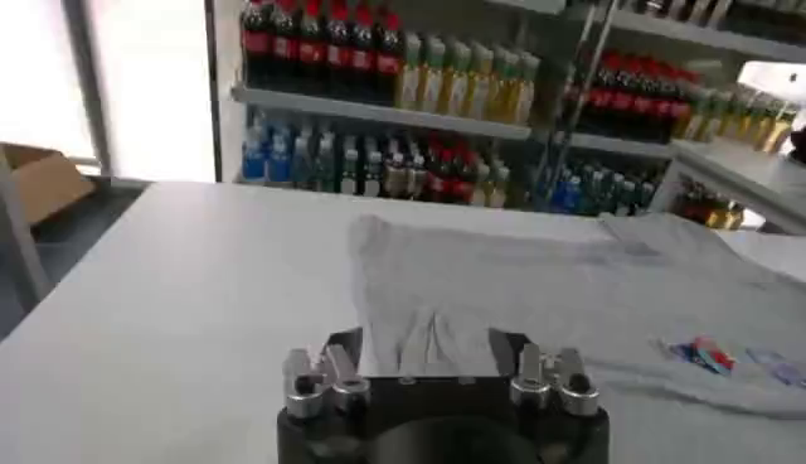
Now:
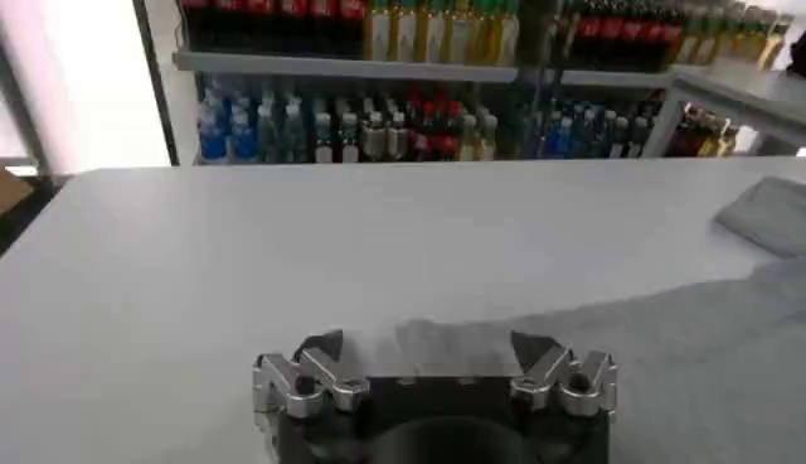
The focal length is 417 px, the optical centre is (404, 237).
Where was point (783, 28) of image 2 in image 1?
[791, 116]
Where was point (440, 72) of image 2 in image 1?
[460, 124]
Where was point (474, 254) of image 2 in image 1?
[429, 272]
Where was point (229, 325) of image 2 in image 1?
[243, 294]
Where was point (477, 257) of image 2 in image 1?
[431, 275]
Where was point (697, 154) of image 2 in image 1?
[704, 224]
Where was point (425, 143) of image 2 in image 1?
[440, 185]
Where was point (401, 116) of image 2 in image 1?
[421, 159]
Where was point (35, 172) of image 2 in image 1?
[99, 173]
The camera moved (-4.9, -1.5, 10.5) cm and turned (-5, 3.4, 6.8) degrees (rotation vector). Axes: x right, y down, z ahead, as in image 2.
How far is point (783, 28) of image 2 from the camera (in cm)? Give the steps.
Same point in image 1: (791, 116)
Lens distortion: small
Without the rotation = (791, 116) rotated by (5, -3.4, -6.8) degrees = (741, 39)
Parallax in x = 741 − 783 = -42 px
Pixels from centre = 741 − 404 = 337 px
Depth = (focal length × move right − pixels from centre × move ahead) / parallax = (417 × (-4.9) − 337 × 10.5) / (-42) = (-2043.3 − 3538.5) / (-42) = -5581.8 / (-42) = 132.9 cm
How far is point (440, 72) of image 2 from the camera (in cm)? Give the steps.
Same point in image 1: (460, 124)
Lens distortion: small
Without the rotation = (460, 124) rotated by (5, -3.4, -6.8) degrees = (420, 80)
Parallax in x = 420 − 440 = -20 px
Pixels from centre = 420 − 404 = 16 px
Depth = (focal length × move right − pixels from centre × move ahead) / parallax = (417 × (-4.9) − 16 × 10.5) / (-20) = (-2043.3 − 168) / (-20) = -2211.3 / (-20) = 110.6 cm
